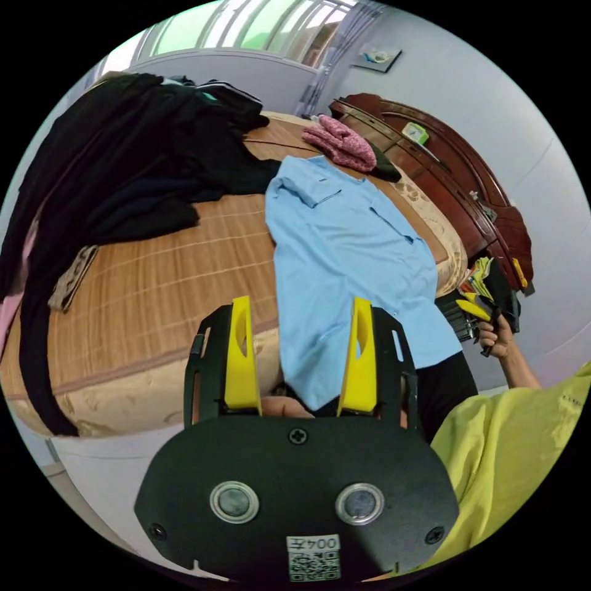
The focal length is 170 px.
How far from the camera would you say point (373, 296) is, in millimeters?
357 mm
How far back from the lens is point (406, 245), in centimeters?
52.4 cm
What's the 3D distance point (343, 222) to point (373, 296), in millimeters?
228 mm
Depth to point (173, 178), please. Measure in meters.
0.265 m
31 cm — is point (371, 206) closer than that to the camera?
No
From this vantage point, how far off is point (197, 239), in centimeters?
27.7 cm
